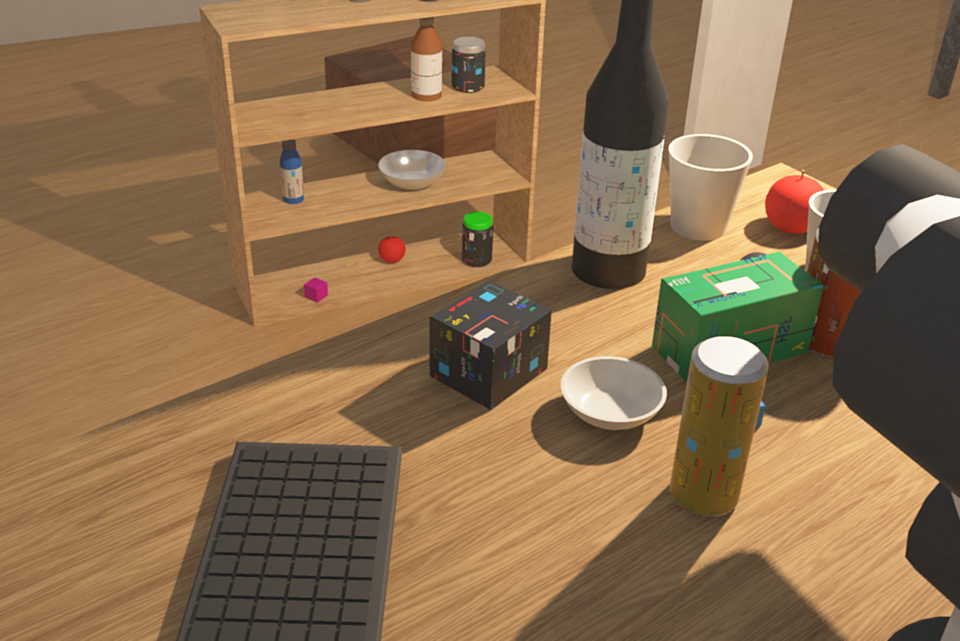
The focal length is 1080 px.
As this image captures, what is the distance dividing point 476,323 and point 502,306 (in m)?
0.034

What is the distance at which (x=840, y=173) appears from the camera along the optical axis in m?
3.020

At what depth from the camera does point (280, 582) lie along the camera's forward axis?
2.381 ft

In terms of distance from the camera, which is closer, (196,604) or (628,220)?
(196,604)

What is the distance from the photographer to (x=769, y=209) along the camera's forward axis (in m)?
1.152

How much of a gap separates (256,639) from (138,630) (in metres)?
0.087

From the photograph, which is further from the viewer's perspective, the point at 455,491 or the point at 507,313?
the point at 507,313

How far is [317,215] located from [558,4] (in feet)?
7.235

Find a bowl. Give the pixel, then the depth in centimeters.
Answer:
(613, 392), 92.5 centimeters

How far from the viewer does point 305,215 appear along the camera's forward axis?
7.544ft

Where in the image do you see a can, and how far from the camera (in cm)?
[717, 425], 75.6 cm

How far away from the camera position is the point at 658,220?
1.185m

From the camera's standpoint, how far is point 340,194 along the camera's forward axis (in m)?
2.378

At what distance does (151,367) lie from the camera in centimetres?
221.2

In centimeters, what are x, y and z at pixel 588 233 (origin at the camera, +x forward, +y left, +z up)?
(104.5, -10.5, 8.4)

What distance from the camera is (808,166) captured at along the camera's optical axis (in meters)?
3.054

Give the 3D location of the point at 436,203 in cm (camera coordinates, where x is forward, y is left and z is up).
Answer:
(236.6, 9.5, 25.8)

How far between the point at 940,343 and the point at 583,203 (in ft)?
2.065

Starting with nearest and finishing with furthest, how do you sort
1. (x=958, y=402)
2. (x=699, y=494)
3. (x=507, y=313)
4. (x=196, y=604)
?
1. (x=958, y=402)
2. (x=196, y=604)
3. (x=699, y=494)
4. (x=507, y=313)
